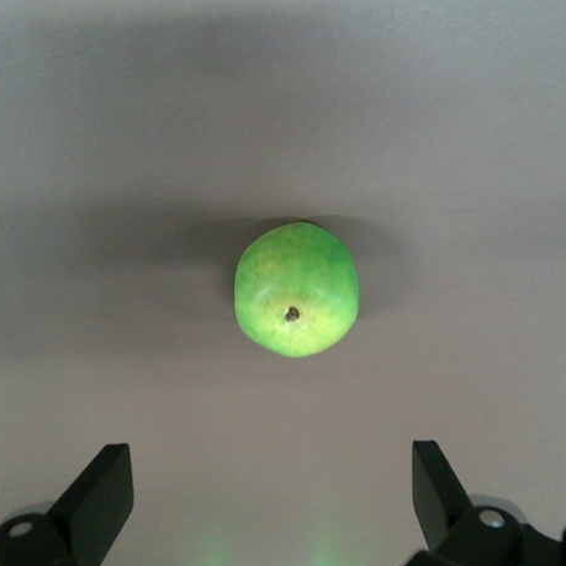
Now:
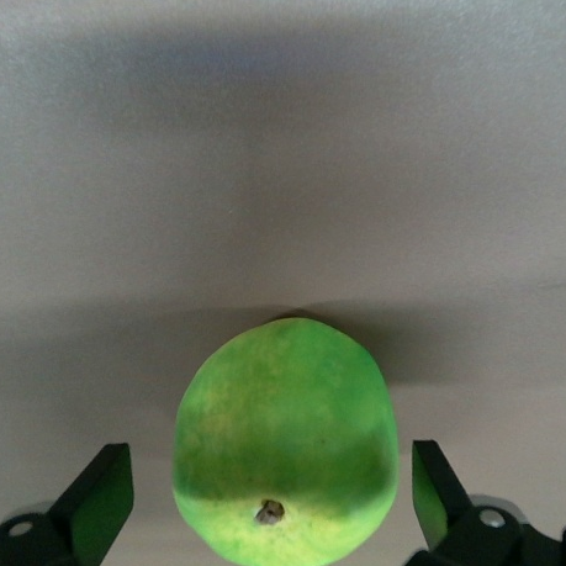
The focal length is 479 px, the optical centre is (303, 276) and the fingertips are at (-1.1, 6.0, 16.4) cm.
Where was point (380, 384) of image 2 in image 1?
[350, 260]
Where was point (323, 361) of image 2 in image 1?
[321, 241]
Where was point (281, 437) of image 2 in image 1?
[302, 271]
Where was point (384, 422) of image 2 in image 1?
[352, 274]
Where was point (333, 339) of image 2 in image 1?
[325, 233]
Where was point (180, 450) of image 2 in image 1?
[243, 283]
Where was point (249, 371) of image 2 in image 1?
[282, 243]
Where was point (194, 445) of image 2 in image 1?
[253, 278]
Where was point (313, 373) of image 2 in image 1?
[316, 245]
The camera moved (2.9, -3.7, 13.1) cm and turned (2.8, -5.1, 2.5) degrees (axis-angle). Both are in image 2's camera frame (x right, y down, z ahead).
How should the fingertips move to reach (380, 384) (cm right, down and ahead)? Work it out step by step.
In image 1: (350, 260)
Lens distortion: small
Without the rotation = (350, 260) rotated by (-2.8, 5.1, -2.5) degrees = (393, 280)
Shift in y = 280 - 384 = -104 px
Pixels from centre = 280 - 276 = 4 px
Depth = (focal length * move down - pixels from centre * move ahead) / shift = (479 * (-3.7) - 4 * 13.1) / (-104) = (-1772.3 - 52.4) / (-104) = -1824.7 / (-104) = 17.5 cm
Right of the camera = (x - centre x) * depth / focal length = (380 - 303) * 17.5 / 479 = 2.8 cm
Down from the camera = (y - centre y) * depth / focal length = (384 - 276) * 17.5 / 479 = 3.9 cm
Offset = (right, down, depth) - fingertips = (2.8, 3.9, 17.5) - (-1.1, 6.0, 16.4) = (3.9, -2.1, 1.1) cm
Between the fingers? no
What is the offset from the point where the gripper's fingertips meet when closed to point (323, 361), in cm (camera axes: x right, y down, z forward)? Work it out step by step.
In image 1: (321, 241)
Lens distortion: small
Without the rotation = (321, 241) rotated by (-2.8, 5.1, -2.5) degrees = (363, 263)
Shift in y = 263 - 361 = -98 px
Pixels from centre = 263 - 276 = -13 px
Depth = (focal length * move down - pixels from centre * move ahead) / shift = (479 * (-3.7) - (-13) * 13.1) / (-98) = (-1772.3 - (-170.3)) / (-98) = -1602 / (-98) = 16.3 cm
Right of the camera = (x - centre x) * depth / focal length = (323 - 303) * 16.3 / 479 = 0.7 cm
Down from the camera = (y - centre y) * depth / focal length = (361 - 276) * 16.3 / 479 = 2.9 cm
Offset = (right, down, depth) - fingertips = (0.7, 2.9, 16.3) - (-1.1, 6.0, 16.4) = (1.8, -3.1, -0.1) cm
Between the fingers? no
